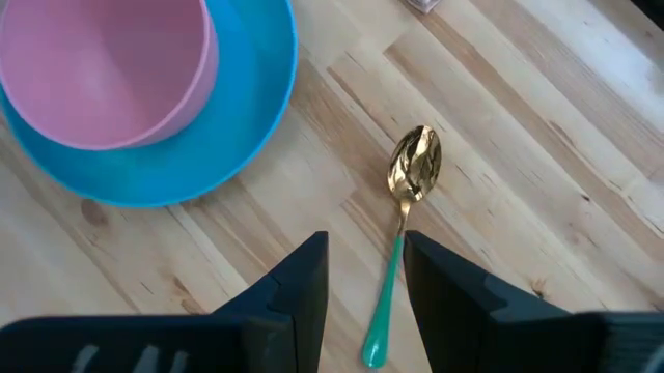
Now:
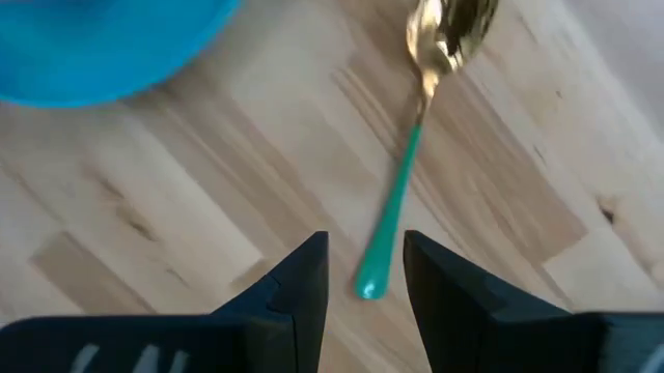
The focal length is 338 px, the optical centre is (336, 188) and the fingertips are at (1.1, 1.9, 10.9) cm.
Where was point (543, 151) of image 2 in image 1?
[486, 250]
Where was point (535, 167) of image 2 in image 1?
[482, 261]
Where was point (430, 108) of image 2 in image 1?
[406, 223]
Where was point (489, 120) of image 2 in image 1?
[447, 231]
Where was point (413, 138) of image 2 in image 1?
[397, 244]
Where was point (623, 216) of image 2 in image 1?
[547, 294]
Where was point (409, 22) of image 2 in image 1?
[389, 171]
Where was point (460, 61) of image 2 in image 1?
[423, 193]
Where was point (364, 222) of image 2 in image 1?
[366, 307]
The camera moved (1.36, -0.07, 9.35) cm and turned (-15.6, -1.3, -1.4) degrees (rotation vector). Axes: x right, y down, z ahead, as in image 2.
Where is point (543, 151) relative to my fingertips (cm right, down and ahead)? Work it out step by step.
In image 1: (486, 250)
Lens distortion: small
Without the rotation = (486, 250) rotated by (15.6, 1.3, 1.4) degrees = (493, 161)
Parallax in x = 493 - 543 = -50 px
Pixels from centre = 493 - 336 = 157 px
Depth = (focal length × move right - pixels from centre × move ahead) / parallax = (338 × 1.36 - 157 × 9.35) / (-50) = (459.68 - 1467.95) / (-50) = -1008.27 / (-50) = 20.2 cm
Right of the camera = (x - centre x) × depth / focal length = (543 - 336) × 20.2 / 338 = 12.4 cm
Down from the camera = (y - centre y) × depth / focal length = (151 - 188) × 20.2 / 338 = -2.2 cm
From the fingertips = (right, down, depth) - fingertips = (12.4, -2.2, 20.2) - (1.1, 1.9, 10.9) = (11.3, -4.1, 9.3) cm
Would the fingertips close on that exact spot? no
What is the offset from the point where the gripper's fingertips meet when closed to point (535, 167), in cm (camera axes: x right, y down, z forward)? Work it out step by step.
In image 1: (482, 261)
Lens distortion: small
Without the rotation = (482, 261) rotated by (15.6, 1.3, 1.4) degrees = (487, 172)
Parallax in x = 487 - 535 = -48 px
Pixels from centre = 487 - 336 = 151 px
Depth = (focal length × move right - pixels from centre × move ahead) / parallax = (338 × 1.36 - 151 × 9.35) / (-48) = (459.68 - 1411.85) / (-48) = -952.17 / (-48) = 19.8 cm
Right of the camera = (x - centre x) × depth / focal length = (535 - 336) × 19.8 / 338 = 11.7 cm
Down from the camera = (y - centre y) × depth / focal length = (167 - 188) × 19.8 / 338 = -1.2 cm
From the fingertips = (right, down, depth) - fingertips = (11.7, -1.2, 19.8) - (1.1, 1.9, 10.9) = (10.6, -3.1, 8.9) cm
Would the fingertips close on that exact spot? no
